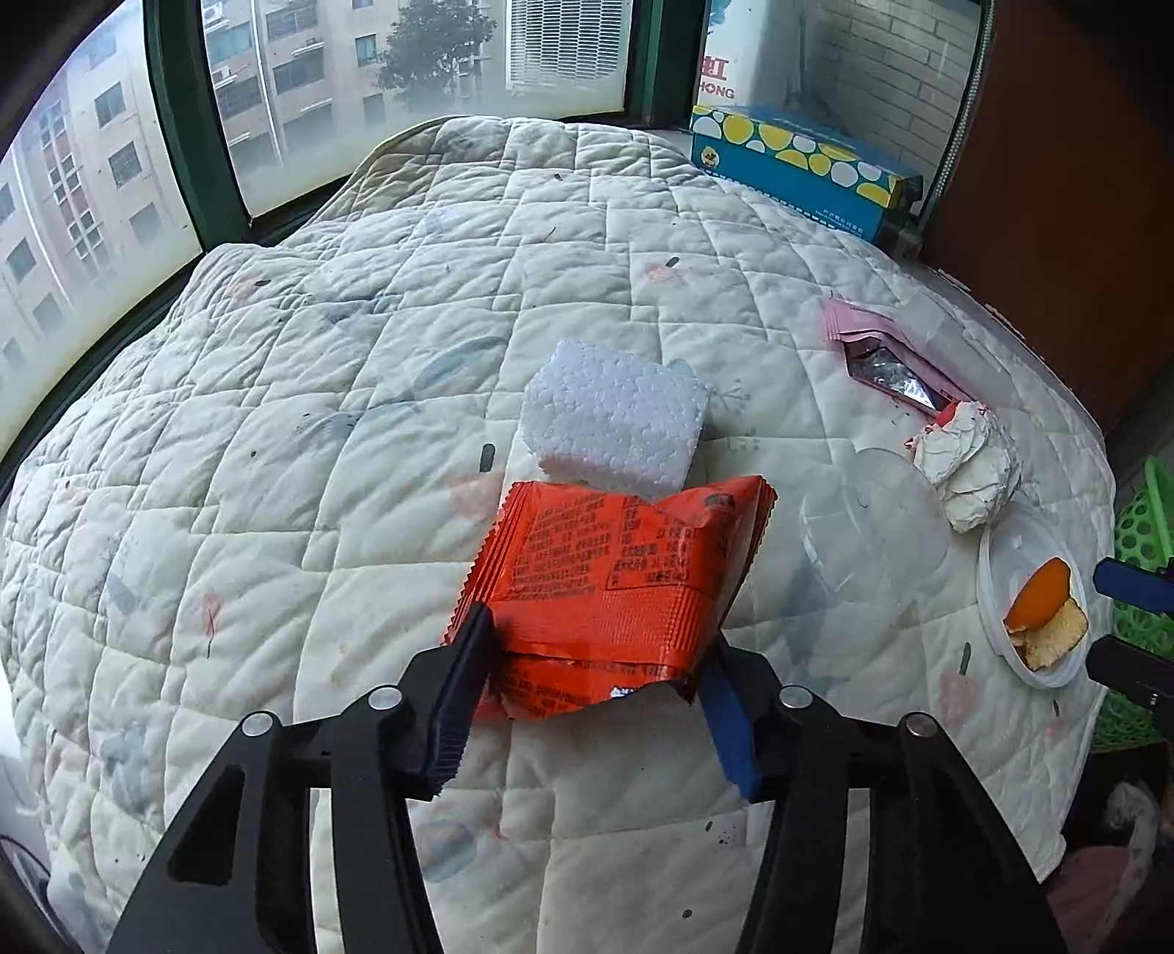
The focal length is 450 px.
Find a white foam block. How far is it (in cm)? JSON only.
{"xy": [616, 418], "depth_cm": 15.0}
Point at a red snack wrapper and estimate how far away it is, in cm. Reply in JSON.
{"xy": [624, 579], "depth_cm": 9.8}
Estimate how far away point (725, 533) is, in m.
0.092
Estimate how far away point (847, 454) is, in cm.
18.0
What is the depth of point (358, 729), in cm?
6.5
